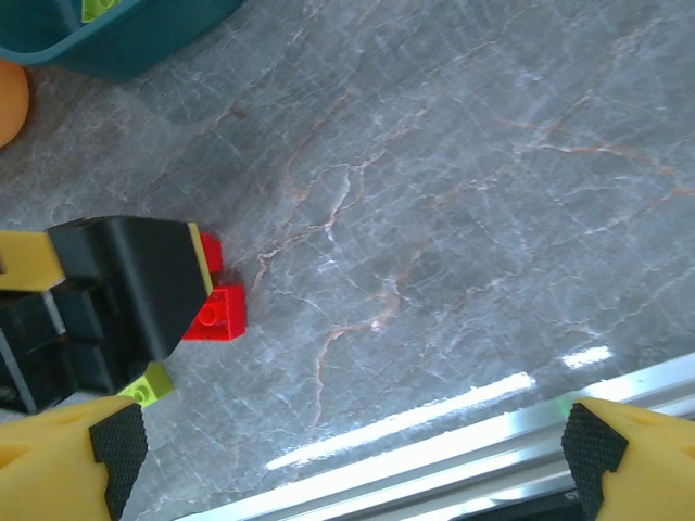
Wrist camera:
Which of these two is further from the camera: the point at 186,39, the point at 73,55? point at 186,39
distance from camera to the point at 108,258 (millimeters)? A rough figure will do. 153
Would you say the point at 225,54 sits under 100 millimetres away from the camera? No
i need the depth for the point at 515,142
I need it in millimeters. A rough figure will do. 228
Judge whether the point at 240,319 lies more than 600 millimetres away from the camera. No
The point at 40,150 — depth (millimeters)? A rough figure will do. 303
